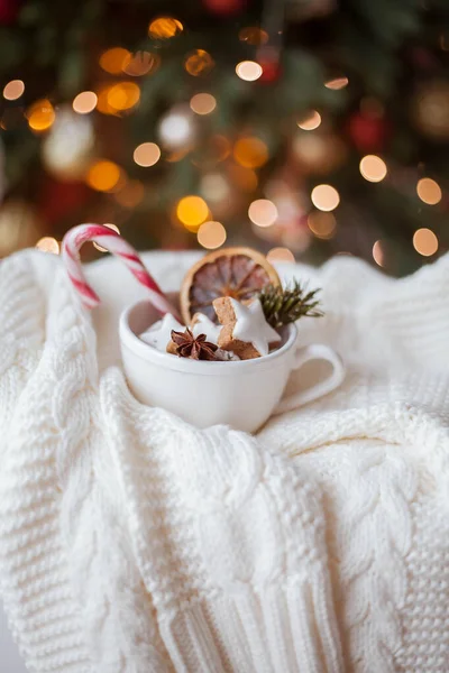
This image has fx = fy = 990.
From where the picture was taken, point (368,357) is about 0.653 meters away.
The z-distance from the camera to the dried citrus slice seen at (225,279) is 0.625 meters.
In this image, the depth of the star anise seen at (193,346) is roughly 0.538 meters.
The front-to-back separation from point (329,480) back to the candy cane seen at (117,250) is 0.097 meters.
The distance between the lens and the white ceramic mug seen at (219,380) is 0.530 meters.
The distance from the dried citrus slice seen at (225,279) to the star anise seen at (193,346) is 0.097 meters.
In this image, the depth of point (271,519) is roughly 0.488 meters.
